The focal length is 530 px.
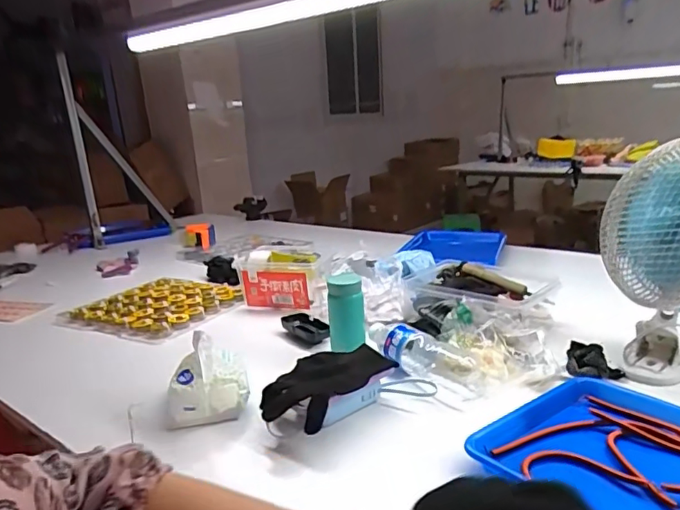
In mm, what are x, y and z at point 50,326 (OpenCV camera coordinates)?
(-587, 148, 1078)

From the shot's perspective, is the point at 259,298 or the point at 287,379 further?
the point at 259,298

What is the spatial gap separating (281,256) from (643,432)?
713 millimetres

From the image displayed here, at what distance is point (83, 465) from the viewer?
32.0 centimetres

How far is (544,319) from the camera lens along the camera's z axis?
91.8 cm

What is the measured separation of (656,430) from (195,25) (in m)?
1.228

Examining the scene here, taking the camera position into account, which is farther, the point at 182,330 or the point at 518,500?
the point at 182,330

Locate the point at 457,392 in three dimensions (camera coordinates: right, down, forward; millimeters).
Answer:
(156, 183, 682)

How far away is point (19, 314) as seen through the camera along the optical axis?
1152 millimetres

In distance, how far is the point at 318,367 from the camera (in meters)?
0.674

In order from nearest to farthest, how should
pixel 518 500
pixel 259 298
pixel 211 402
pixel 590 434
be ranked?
1. pixel 518 500
2. pixel 590 434
3. pixel 211 402
4. pixel 259 298

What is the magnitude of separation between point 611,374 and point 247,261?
2.342 feet

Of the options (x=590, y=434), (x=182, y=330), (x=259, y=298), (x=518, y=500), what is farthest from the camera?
(x=259, y=298)

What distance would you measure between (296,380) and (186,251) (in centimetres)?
107.8

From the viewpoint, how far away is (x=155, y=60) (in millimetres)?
2350

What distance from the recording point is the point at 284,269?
1.068m

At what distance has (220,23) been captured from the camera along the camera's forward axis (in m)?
1.237

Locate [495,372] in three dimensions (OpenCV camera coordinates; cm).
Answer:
(22.2, 16.8, 73.6)

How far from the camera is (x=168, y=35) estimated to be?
1.350m

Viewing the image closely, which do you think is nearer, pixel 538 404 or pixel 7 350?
pixel 538 404

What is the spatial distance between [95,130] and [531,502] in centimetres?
164.5

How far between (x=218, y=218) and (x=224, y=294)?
1.074m

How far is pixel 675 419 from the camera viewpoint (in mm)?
591
